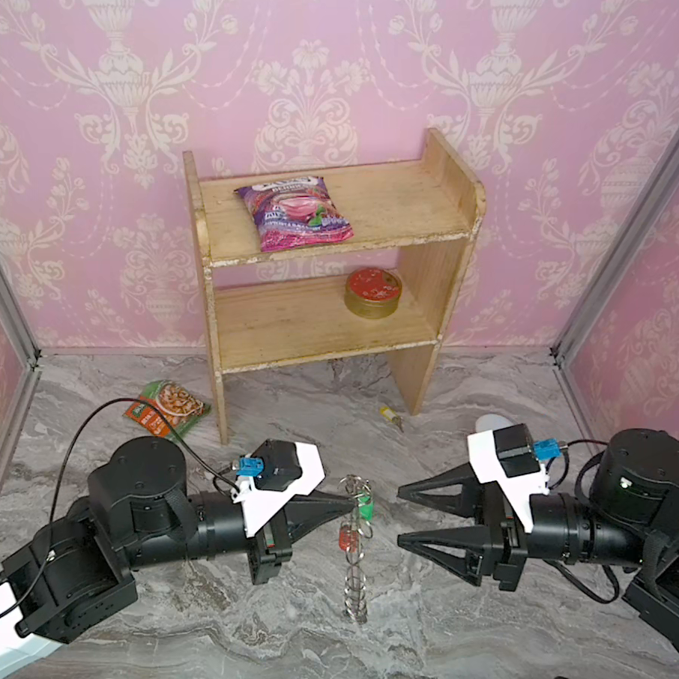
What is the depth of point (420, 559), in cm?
92.4
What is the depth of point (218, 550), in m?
0.471
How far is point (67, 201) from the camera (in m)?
1.003
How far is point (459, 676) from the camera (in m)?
0.807
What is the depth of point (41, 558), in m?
0.432
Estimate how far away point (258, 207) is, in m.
0.786
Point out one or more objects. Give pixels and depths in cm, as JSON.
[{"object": "round red-lid tin", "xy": [373, 294], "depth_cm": 98.0}, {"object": "purple snack bag", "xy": [298, 212], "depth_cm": 77.2}, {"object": "wooden two-tier shelf", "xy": [375, 261], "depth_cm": 108.9}]
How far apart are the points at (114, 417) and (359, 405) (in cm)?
49.8
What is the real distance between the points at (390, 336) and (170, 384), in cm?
46.8
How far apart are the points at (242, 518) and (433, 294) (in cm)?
62.0
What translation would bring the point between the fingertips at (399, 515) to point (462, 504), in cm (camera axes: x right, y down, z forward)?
6.4, -0.7, 1.6
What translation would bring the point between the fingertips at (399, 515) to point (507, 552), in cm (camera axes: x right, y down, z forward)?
7.0, 1.6, -7.2
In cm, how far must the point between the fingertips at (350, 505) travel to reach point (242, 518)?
11.1
